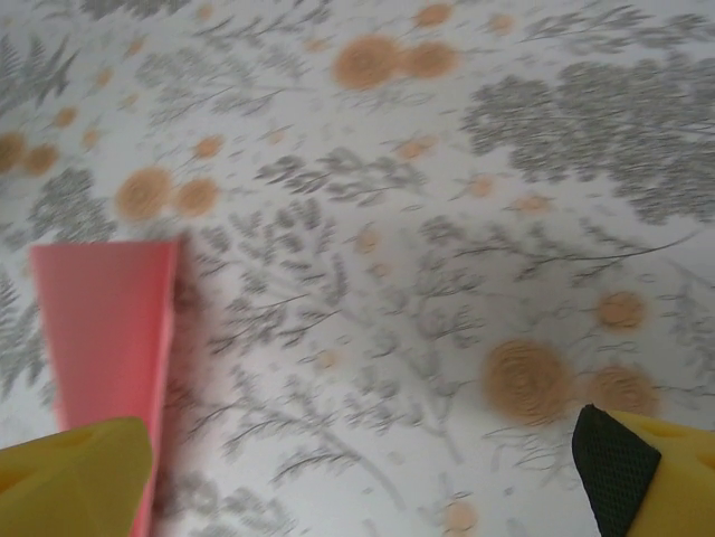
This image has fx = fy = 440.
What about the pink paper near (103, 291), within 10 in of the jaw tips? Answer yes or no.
yes

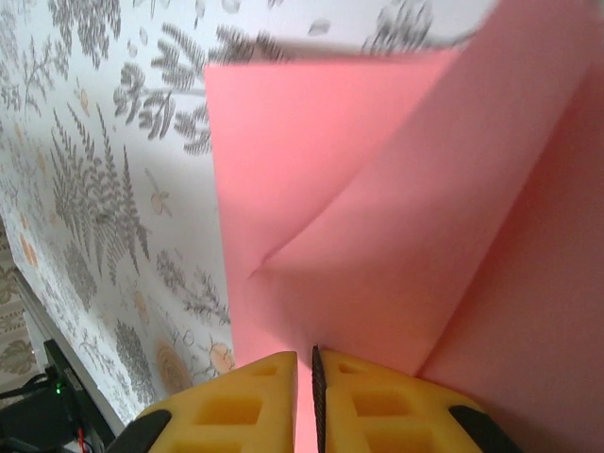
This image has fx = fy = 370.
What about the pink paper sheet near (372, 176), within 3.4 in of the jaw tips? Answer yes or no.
yes

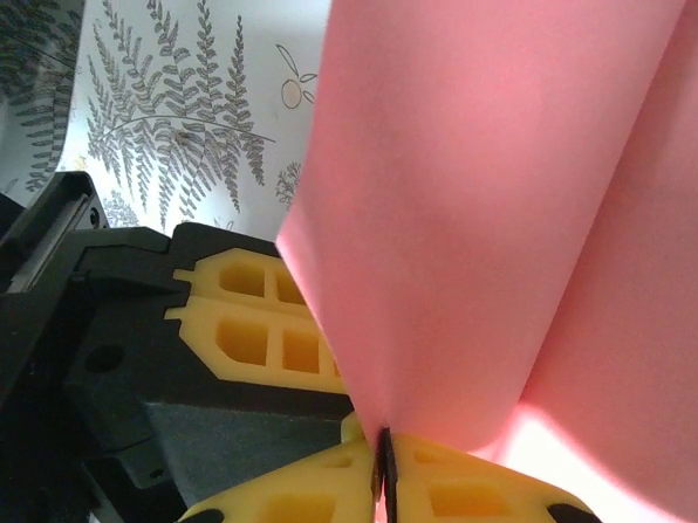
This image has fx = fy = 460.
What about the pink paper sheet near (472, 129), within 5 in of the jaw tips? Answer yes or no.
yes

